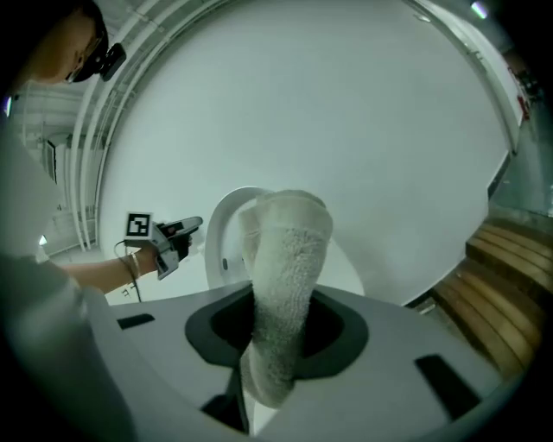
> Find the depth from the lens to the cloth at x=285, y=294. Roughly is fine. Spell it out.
three inches
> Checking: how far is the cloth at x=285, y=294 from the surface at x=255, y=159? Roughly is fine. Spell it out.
twenty inches
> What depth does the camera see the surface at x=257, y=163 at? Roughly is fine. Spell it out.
nineteen inches
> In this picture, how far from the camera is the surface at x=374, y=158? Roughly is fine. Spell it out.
fourteen inches
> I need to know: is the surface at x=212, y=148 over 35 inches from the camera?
no
